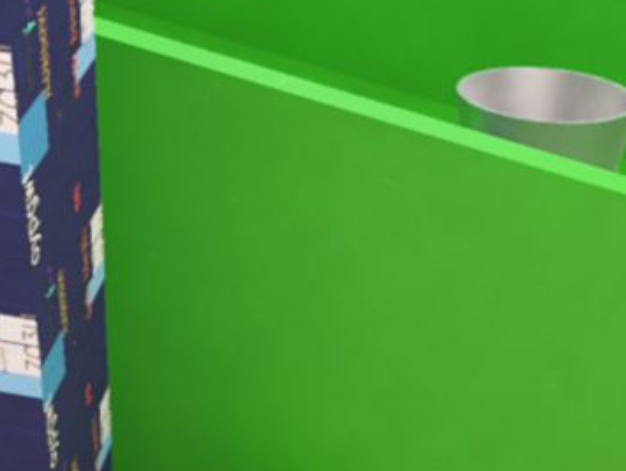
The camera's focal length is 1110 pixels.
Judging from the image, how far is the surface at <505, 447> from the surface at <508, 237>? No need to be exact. 0.08 m
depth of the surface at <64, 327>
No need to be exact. 0.31 m
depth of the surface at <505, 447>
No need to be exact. 0.33 m
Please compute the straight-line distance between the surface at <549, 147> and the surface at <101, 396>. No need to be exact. 0.25 m
